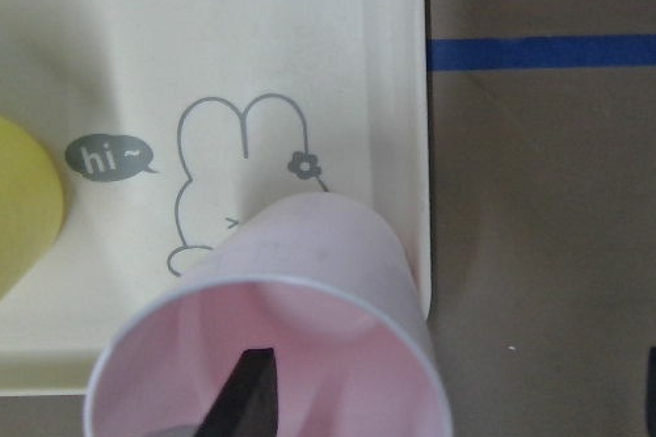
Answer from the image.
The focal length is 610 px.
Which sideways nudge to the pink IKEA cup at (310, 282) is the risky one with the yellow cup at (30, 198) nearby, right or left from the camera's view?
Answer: left
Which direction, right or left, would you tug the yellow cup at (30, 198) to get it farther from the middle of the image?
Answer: left
